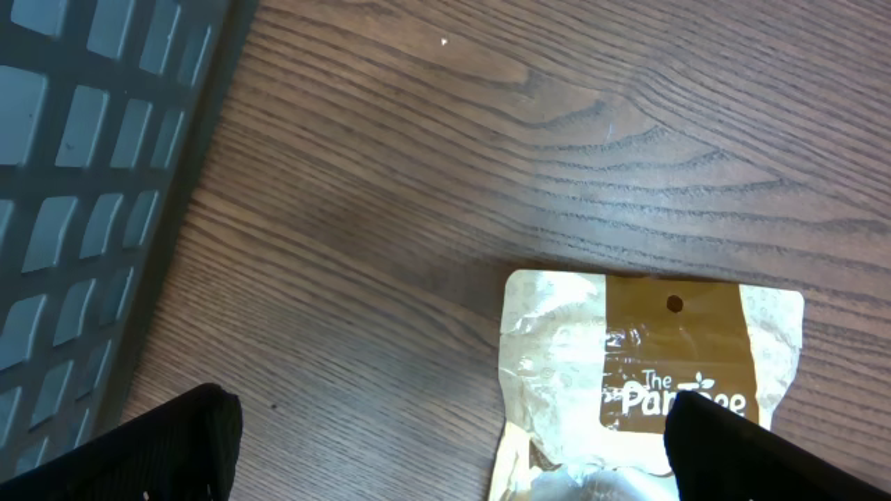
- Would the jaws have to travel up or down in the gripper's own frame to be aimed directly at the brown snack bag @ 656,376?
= down
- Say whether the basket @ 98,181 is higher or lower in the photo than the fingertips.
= higher
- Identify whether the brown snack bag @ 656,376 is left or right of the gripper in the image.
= right
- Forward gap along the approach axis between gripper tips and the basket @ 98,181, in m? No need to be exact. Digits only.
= 0.08
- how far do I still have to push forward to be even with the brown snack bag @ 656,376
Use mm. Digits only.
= 77
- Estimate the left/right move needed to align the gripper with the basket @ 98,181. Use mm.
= left: 122
